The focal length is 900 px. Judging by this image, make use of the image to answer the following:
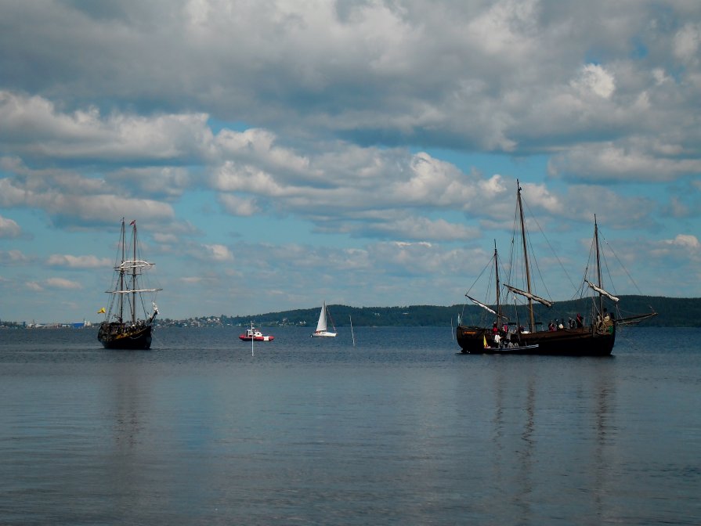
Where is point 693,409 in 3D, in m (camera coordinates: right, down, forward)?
(20.60, 8.82, 54.06)

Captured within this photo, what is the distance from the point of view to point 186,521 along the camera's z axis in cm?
2489

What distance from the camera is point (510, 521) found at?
25.0 m

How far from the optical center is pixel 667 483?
98.8ft

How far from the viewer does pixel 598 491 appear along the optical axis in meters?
28.9

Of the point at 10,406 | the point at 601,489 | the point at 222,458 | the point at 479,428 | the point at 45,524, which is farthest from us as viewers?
the point at 10,406

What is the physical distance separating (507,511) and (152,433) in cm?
2139

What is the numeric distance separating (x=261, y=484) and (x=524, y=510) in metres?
8.85

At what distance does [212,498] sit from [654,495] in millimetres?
13830

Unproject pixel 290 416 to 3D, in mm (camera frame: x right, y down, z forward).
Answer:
(-3379, 8579, 50438)

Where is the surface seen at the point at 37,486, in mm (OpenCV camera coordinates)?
(-10078, 7211, 29031)

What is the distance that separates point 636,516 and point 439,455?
11310 millimetres

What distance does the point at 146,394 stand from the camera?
66.1 meters

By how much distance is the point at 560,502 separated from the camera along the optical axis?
1076 inches

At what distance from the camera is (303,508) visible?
26.5 metres

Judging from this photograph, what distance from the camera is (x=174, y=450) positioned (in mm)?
37000

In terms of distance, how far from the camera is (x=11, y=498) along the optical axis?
89.5 feet

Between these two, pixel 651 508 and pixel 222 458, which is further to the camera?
pixel 222 458

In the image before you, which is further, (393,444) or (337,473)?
(393,444)

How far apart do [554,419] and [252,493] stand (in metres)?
24.6

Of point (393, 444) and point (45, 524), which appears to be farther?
point (393, 444)

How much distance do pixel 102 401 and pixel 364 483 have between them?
3440 centimetres

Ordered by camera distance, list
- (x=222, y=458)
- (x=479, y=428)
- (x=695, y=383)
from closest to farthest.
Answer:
1. (x=222, y=458)
2. (x=479, y=428)
3. (x=695, y=383)
